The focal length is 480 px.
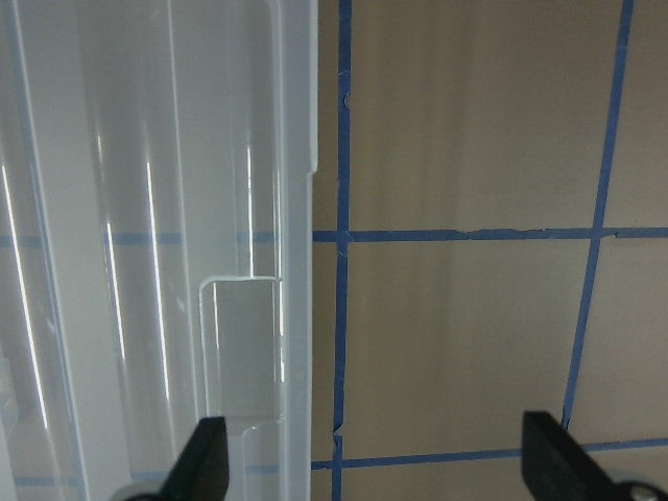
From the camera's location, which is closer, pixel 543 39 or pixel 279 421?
pixel 543 39

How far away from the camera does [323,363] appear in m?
0.46

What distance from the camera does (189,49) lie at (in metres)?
0.37

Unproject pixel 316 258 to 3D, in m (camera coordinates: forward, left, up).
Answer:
(0.427, 0.021, -0.010)

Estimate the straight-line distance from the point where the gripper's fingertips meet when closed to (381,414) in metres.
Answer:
0.34

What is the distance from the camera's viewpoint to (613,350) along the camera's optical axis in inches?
19.12

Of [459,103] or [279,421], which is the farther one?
[279,421]

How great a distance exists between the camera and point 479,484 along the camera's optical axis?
514 mm

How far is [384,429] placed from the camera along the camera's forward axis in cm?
48.2

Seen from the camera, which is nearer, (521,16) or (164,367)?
(521,16)

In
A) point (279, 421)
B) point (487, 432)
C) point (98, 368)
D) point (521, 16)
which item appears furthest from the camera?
point (487, 432)

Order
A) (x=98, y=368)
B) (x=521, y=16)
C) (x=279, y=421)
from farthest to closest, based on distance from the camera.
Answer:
1. (x=279, y=421)
2. (x=98, y=368)
3. (x=521, y=16)

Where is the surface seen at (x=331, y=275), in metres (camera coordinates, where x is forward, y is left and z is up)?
(0.432, 0.008, -0.025)

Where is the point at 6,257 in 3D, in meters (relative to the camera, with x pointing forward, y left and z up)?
(0.397, 0.276, -0.008)

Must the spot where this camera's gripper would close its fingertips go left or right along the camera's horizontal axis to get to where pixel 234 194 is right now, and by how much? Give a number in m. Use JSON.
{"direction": "left", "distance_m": 0.099}

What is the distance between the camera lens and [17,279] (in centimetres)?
40.3

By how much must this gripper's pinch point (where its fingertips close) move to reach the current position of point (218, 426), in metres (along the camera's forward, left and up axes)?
(-0.022, 0.045, 0.009)

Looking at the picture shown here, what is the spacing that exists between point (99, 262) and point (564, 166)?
1.348 ft

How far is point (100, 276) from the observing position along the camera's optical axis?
41.0 cm

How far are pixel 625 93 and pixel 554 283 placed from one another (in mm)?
178

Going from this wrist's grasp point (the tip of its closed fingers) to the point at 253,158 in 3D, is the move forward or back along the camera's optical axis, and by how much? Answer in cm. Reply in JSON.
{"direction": "forward", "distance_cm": 23.8}

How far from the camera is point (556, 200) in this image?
436mm

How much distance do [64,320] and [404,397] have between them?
1.046 ft

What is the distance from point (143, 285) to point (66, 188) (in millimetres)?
99

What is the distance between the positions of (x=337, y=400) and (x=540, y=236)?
0.806 feet

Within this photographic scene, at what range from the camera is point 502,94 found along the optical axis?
1.328 ft

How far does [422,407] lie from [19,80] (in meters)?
0.45
